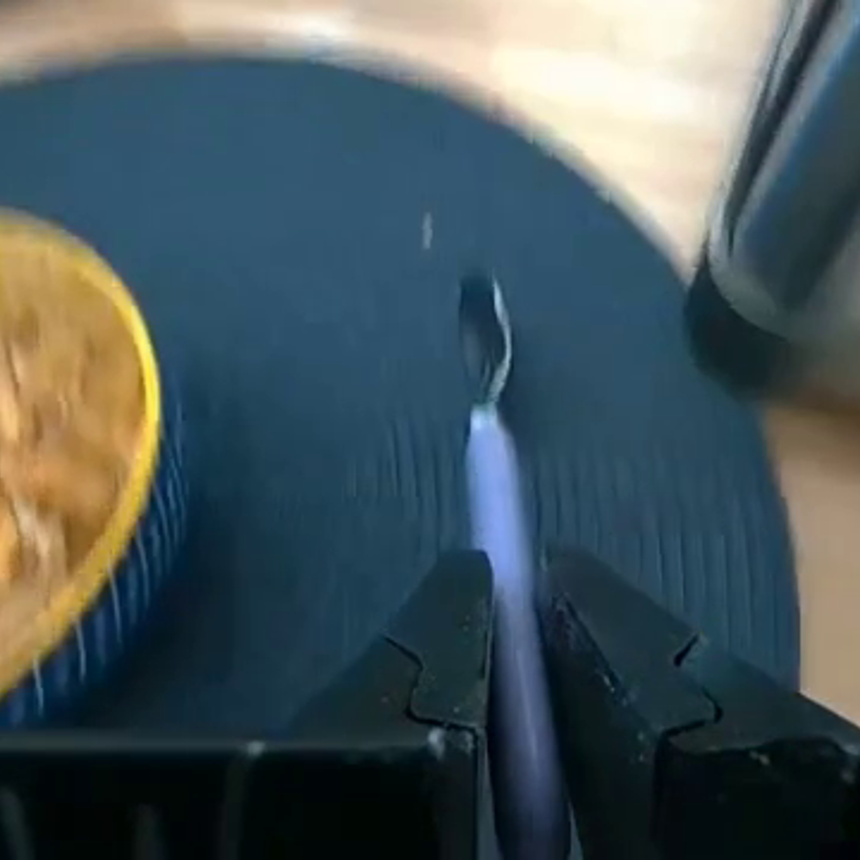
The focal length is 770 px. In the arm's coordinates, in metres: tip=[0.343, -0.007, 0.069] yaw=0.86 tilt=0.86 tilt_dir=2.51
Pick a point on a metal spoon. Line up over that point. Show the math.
Metal spoon: at (521, 753)
Going straight down, the gripper lands at: (530, 676)
Gap right in the picture ≈ -0.001 m
Gap up in the picture ≈ -0.026 m
Picture right, in the arm's axes = (cos(yaw), sin(yaw)) = (cos(0.86), sin(0.86)) = (0.652, 0.758)
Picture up, in the arm's axes = (-sin(yaw), cos(yaw)) = (-0.758, 0.652)
Move = gap right * picture right + gap up * picture up = -0.001 * (0.652, 0.758) + (-0.026) * (-0.758, 0.652) = (0.019, -0.018) m
Target = tip + move = (0.343, -0.007) + (0.019, -0.018) = (0.362, -0.025) m
Distance to move = sqrt(0.019^2 + (-0.018)^2) = 0.026 m
Already lined up (within 0.02 m)? 0.026 >= 0.02, so no
